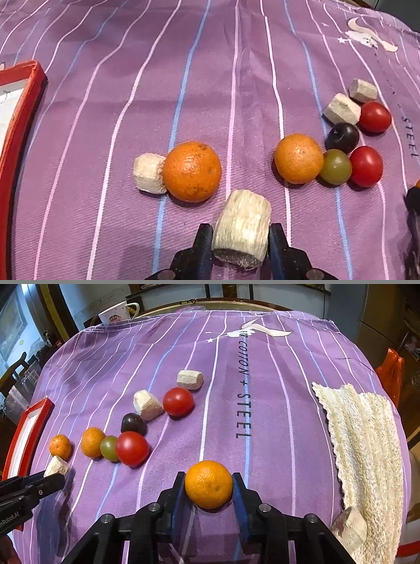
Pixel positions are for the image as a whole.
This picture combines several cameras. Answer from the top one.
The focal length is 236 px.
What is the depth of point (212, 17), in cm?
25.1
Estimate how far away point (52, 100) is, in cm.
16.2
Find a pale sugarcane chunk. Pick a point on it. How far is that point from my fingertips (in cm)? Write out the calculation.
Where the fingertips would meet: pixel (240, 232), depth ≈ 13.1 cm
Pale sugarcane chunk: pixel (242, 226), depth ≈ 11.2 cm
Forward = object depth - fingertip depth = 11.2 - 13.1 = -1.9 cm
Right of the fingertips ≈ 0.1 cm
Down from the fingertips ≈ -0.8 cm
Total distance = sqrt(forward^2 + right^2 + down^2) = sqrt((-1.9)^2 + 0.1^2 + (-0.8)^2) = 2.1 cm
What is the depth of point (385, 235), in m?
0.162
